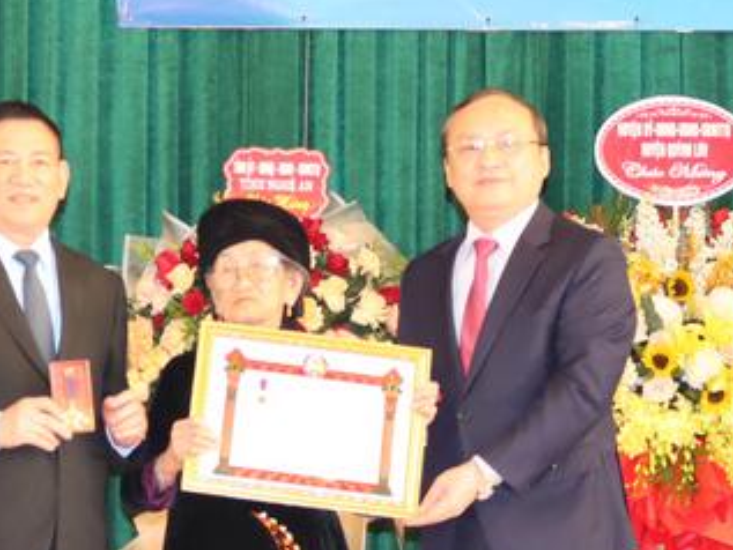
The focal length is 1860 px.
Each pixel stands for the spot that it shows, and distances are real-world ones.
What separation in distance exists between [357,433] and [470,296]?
439 mm

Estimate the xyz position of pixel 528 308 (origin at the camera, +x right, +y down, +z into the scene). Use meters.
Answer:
(0.29, 0.06, 3.39)

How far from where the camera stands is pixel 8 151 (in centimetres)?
326

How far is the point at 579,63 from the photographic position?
5309mm

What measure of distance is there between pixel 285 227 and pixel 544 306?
490 millimetres

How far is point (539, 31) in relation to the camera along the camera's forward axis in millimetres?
5276

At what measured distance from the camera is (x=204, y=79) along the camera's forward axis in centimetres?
521

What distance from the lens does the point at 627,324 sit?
341 centimetres

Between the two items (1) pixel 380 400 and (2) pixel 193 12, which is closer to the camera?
(1) pixel 380 400

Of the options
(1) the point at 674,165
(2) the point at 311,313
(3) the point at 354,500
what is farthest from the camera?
(1) the point at 674,165

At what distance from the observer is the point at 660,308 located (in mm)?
4404

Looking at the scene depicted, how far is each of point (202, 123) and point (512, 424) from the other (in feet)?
6.82

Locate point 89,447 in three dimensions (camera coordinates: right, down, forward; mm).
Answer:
(-489, 303, 3240)

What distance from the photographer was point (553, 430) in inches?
128

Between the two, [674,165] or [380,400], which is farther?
[674,165]

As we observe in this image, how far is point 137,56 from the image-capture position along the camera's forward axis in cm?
520

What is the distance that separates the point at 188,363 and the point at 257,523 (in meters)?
0.33

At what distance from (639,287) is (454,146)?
1112 millimetres

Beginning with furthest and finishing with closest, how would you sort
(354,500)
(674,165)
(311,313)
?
(674,165) > (311,313) > (354,500)

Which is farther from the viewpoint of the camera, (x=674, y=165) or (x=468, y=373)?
(x=674, y=165)

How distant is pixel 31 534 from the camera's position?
3.13m

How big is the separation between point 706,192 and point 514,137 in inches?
65.1

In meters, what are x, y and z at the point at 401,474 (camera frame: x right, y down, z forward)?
(0.06, 0.34, 3.17)
